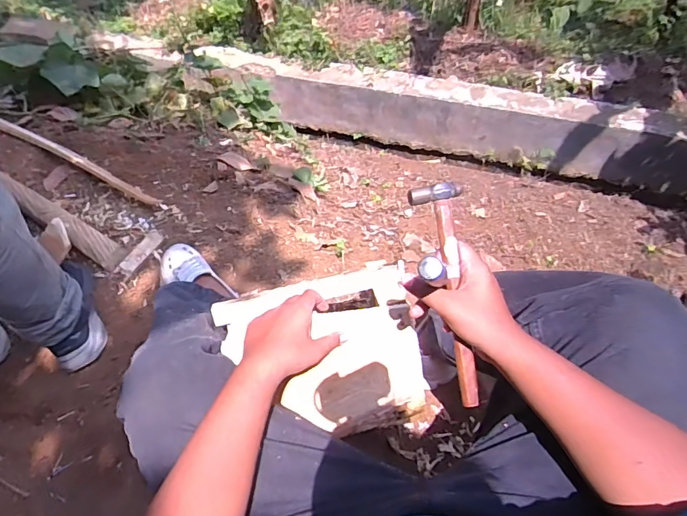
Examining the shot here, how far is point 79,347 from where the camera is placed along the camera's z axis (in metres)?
0.910

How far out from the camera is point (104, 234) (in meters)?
1.132

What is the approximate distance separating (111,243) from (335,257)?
0.553m

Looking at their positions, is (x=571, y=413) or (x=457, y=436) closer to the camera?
(x=571, y=413)

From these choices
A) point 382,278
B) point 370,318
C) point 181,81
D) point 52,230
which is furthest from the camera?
point 181,81

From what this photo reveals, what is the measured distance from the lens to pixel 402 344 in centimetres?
63.9

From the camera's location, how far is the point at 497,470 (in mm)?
508

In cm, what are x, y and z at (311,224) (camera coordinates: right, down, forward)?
(-9.4, -9.9, 134.3)

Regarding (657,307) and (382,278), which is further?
(382,278)

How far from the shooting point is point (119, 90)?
1.771 m

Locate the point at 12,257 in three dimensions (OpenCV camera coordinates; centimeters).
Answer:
(-49.1, 0.0, 67.7)

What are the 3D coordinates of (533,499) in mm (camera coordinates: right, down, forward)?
(201, 254, 481)

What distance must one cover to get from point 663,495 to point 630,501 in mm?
27

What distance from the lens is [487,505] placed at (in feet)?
1.592

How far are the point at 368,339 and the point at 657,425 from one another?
1.105ft

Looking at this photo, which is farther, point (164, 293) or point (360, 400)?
point (164, 293)

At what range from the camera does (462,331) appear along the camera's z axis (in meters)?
0.482

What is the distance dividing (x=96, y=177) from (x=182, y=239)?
36.2 cm

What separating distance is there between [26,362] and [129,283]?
0.841 ft

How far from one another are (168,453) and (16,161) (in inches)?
49.04

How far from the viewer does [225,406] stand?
18.76 inches

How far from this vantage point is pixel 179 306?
0.730m

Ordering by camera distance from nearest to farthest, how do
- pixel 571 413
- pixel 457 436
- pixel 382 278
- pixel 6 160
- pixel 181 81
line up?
pixel 571 413 < pixel 382 278 < pixel 457 436 < pixel 6 160 < pixel 181 81
